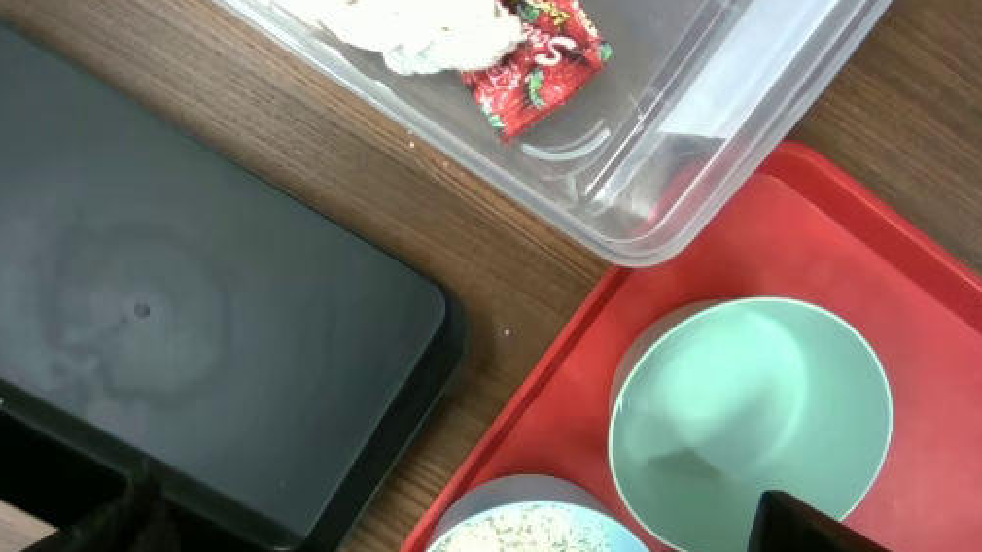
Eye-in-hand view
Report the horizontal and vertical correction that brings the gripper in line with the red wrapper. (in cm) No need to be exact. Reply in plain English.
Translate 4 centimetres right and 5 centimetres up.
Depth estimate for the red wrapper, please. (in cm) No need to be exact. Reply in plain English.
Looks like 25 centimetres.
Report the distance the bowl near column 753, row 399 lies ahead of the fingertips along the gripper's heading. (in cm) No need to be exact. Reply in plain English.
Around 19 centimetres to go.
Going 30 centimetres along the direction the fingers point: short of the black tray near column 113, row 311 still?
No
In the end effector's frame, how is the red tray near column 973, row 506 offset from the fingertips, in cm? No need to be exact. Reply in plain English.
In the gripper frame, the offset from the fingertips to the red tray near column 973, row 506 is 27 centimetres right, 17 centimetres down and 18 centimetres forward.
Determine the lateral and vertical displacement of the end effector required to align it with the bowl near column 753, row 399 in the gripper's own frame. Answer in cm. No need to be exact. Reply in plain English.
To center the bowl near column 753, row 399 on the tool axis, the gripper moves 14 centimetres right and 11 centimetres down.
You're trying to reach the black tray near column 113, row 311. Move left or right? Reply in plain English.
Easy: left.
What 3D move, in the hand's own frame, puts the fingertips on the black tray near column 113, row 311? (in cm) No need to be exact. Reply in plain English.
It's 16 centimetres left, 6 centimetres down and 19 centimetres forward.
